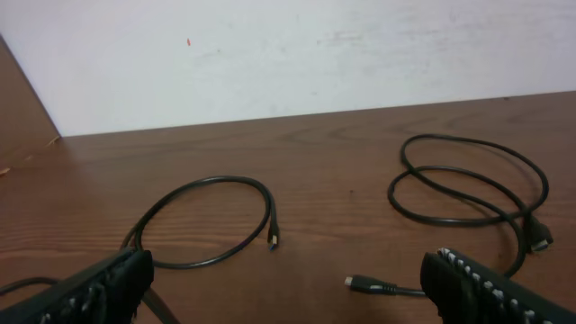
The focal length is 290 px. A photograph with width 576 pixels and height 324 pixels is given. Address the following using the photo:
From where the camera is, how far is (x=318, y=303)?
0.264m

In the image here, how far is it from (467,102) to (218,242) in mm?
557

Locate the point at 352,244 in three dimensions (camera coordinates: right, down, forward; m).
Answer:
(0.068, 0.089, 0.317)

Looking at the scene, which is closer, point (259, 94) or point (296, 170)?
point (296, 170)

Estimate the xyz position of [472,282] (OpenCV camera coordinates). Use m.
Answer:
(0.047, 0.031, 0.074)

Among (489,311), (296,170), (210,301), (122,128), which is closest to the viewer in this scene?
(489,311)

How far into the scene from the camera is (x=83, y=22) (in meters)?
0.539

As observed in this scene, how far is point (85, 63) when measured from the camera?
1.903 feet

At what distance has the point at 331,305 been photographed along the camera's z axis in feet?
0.857

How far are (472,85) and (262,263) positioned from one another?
1.816 feet

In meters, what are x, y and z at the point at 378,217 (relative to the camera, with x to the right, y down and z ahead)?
(0.105, 0.065, 0.347)

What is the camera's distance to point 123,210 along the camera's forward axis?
0.412 m

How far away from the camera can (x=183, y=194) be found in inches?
16.83

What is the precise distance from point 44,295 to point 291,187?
1.170 ft

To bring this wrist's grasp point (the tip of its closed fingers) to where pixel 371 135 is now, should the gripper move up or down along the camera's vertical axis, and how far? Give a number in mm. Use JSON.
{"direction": "up", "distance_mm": 81}

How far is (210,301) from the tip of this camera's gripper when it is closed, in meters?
0.220

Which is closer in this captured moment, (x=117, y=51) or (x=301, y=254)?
(x=301, y=254)

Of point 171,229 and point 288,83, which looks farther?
point 288,83

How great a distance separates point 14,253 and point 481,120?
73.0cm

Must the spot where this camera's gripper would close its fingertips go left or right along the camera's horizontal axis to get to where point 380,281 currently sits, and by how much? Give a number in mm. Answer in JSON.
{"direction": "right", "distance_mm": 85}

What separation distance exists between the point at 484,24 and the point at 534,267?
17.85 inches

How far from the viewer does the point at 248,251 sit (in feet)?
1.064

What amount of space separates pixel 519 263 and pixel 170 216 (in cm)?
39.3

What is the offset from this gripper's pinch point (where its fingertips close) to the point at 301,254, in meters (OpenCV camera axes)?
(0.014, 0.065, 0.217)

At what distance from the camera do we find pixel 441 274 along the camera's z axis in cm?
8.6

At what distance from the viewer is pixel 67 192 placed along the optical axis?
0.470 metres

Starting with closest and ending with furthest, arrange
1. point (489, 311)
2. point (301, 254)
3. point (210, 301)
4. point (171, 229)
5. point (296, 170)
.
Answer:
point (489, 311), point (210, 301), point (301, 254), point (171, 229), point (296, 170)
